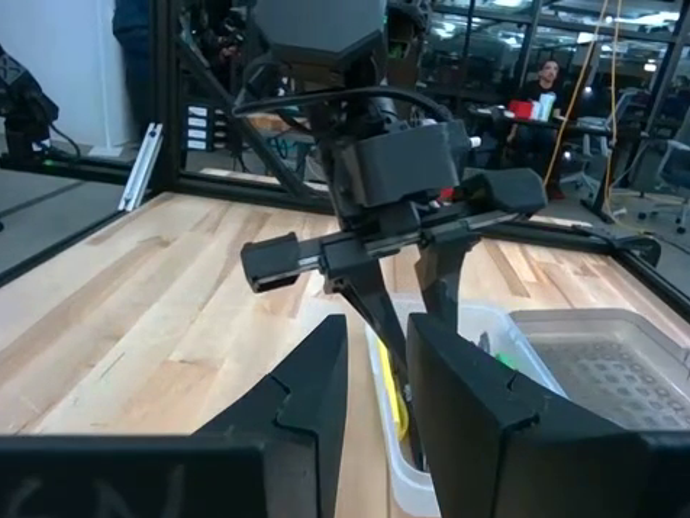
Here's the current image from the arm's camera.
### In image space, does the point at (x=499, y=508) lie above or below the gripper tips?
Below

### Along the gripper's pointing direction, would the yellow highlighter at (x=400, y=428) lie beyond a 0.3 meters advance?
Nope

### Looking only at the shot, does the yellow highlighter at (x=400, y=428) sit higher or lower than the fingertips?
Lower

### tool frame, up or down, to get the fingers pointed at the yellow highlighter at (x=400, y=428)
Down

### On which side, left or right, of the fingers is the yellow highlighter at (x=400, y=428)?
Right

